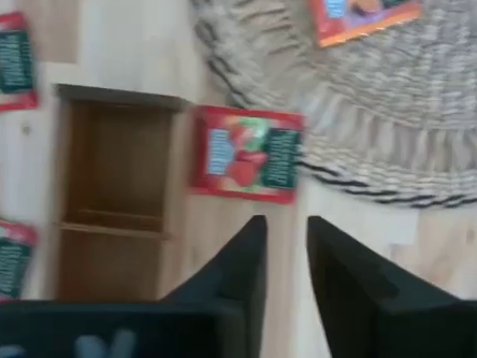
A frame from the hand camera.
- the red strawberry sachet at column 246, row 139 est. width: 0.07 m
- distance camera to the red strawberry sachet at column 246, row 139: 0.25 m
